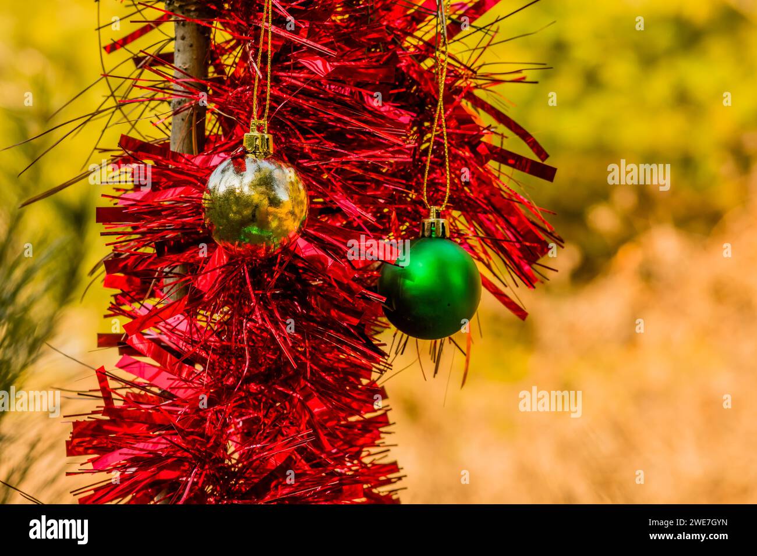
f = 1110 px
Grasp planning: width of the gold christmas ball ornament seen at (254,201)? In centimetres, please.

3.9 centimeters.

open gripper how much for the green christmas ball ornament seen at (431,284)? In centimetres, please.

4.2 centimeters.

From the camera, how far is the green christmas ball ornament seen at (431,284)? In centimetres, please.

45.7 centimeters.

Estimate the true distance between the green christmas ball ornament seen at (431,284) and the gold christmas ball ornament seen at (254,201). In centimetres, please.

8.7 centimeters.

